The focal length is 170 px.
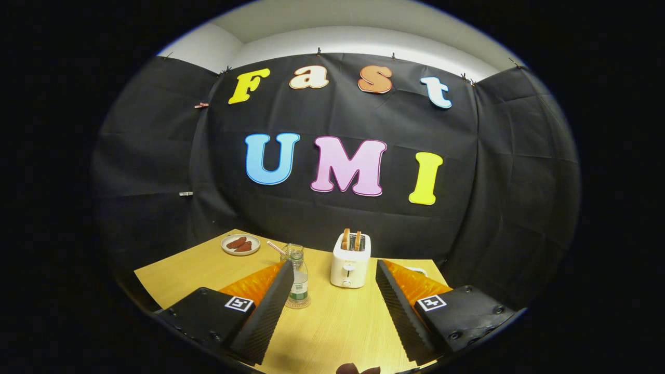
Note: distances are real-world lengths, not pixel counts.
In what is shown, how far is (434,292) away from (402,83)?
1.02 meters

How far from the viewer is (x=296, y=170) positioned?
32.42 inches

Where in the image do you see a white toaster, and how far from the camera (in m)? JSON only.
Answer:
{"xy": [350, 265], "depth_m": 0.471}

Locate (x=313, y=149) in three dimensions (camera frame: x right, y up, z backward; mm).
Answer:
(-120, 249, -799)

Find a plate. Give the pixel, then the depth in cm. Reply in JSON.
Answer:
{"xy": [240, 244], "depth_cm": 69.1}

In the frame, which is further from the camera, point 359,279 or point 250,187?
point 250,187

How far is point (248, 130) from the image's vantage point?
0.84 meters

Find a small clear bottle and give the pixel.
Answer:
[297,277]

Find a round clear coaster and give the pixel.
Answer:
(297, 306)

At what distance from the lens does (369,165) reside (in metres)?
0.77

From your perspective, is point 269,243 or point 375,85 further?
point 375,85

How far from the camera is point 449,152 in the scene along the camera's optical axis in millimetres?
711

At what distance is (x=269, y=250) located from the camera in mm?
714

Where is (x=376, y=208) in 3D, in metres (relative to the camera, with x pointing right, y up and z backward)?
(0.186, -0.080, -0.794)

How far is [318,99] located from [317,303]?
1004mm

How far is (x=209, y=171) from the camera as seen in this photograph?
914 millimetres

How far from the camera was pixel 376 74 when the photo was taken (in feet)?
2.30

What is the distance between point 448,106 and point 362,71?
0.53 metres

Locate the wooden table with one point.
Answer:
(332, 321)

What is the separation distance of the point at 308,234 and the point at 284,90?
95.2cm

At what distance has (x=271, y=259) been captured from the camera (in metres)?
0.64

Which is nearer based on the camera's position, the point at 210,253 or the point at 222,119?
the point at 210,253

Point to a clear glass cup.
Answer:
(294, 253)
